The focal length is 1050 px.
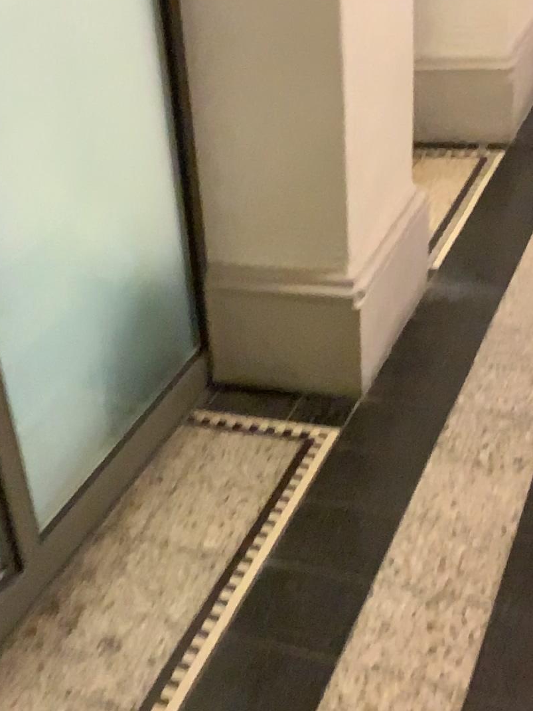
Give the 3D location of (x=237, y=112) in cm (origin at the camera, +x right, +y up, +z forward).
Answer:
(-6, 50, 220)

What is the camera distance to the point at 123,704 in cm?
165

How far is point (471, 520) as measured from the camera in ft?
6.62

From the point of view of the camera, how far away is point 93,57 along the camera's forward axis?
1.94 meters

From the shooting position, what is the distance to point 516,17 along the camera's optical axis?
3.87 metres

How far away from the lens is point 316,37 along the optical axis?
82.3 inches

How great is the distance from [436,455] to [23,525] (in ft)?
2.90

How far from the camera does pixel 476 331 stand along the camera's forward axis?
8.83 feet

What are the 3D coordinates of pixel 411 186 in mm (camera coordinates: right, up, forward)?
(427, 496, 3175)

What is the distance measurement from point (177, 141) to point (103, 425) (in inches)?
25.0

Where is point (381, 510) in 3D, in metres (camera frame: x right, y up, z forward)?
(0.22, -0.30, 2.06)

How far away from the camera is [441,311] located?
2795 mm

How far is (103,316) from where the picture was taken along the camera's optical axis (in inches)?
81.1

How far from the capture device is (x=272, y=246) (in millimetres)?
2308

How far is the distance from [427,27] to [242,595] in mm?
2496

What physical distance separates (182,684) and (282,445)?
712 mm
